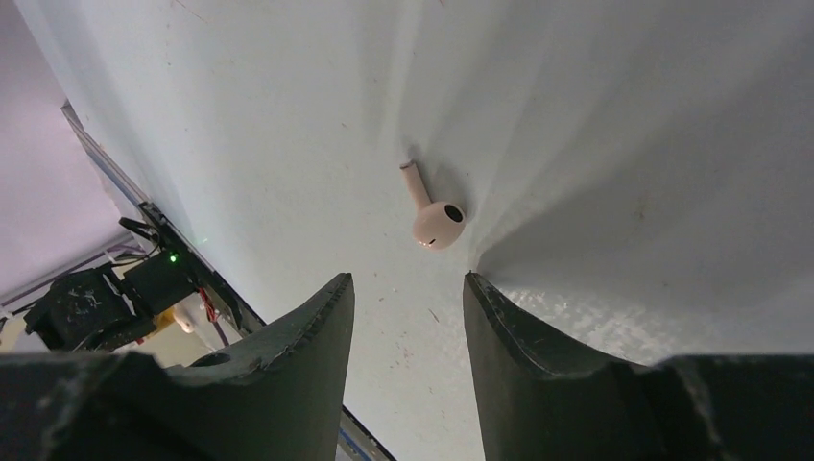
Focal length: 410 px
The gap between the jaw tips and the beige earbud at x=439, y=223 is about 3 cm.
